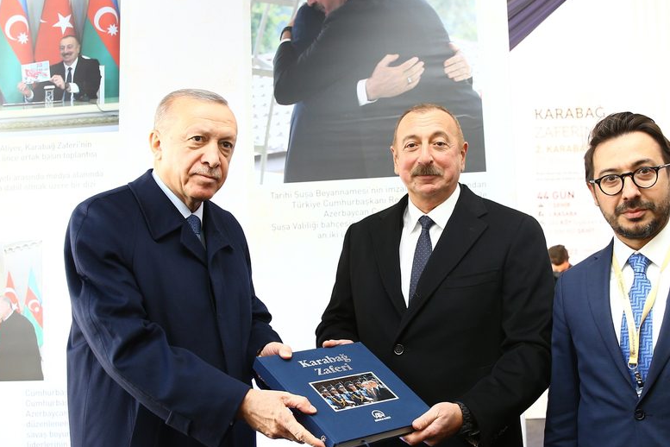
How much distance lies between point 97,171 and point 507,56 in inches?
93.1

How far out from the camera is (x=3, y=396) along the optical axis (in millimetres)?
3632

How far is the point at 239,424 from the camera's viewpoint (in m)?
1.98

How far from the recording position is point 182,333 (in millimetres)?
1935

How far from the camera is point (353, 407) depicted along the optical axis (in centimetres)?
182

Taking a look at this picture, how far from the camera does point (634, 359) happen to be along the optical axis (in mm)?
1756

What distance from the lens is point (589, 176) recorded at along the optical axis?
1.96 metres

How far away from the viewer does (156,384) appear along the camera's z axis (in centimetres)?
174

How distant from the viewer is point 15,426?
3597 millimetres

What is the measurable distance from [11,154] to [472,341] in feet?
9.85

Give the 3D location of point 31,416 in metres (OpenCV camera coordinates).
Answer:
(-1.68, 1.07, 3.60)

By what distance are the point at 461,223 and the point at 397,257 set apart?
240 millimetres

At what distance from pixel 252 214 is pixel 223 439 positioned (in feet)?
6.09

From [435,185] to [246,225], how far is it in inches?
67.1

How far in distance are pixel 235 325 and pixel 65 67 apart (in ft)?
8.19

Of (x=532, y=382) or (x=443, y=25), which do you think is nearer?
(x=532, y=382)

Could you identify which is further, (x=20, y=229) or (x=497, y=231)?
(x=20, y=229)

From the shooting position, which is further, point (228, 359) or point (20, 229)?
point (20, 229)

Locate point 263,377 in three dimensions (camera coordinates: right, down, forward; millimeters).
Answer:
(-216, 465, 1956)

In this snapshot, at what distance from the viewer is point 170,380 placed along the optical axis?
174cm

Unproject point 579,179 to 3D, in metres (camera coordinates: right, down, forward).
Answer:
(1.36, -0.25, 3.67)
